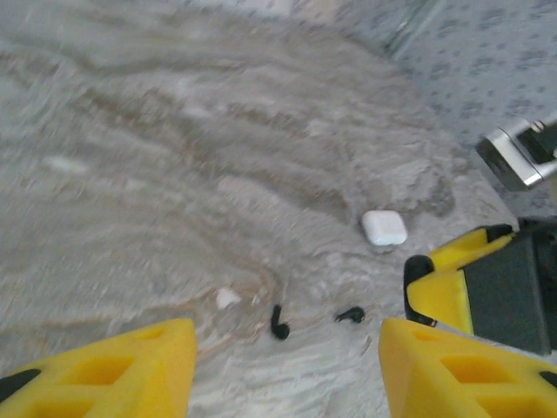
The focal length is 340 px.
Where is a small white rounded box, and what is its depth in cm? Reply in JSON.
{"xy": [385, 228], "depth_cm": 41.1}
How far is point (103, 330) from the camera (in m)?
0.24
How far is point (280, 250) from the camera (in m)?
0.35
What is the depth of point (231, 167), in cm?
37.6
